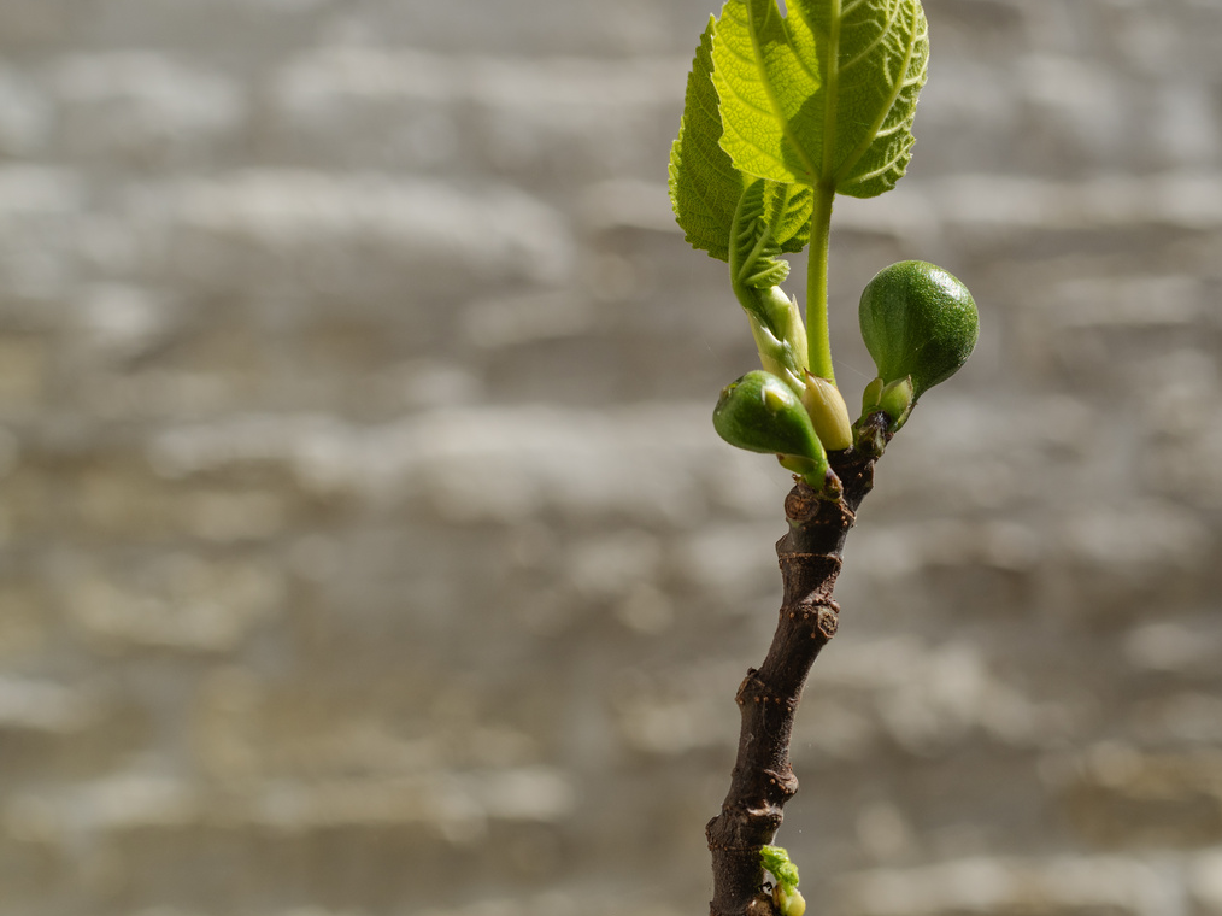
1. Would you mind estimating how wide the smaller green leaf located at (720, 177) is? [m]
0.021
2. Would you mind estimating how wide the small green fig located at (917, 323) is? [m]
0.017
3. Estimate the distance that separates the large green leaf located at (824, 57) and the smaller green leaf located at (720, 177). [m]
0.025
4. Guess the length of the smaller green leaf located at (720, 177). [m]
0.037
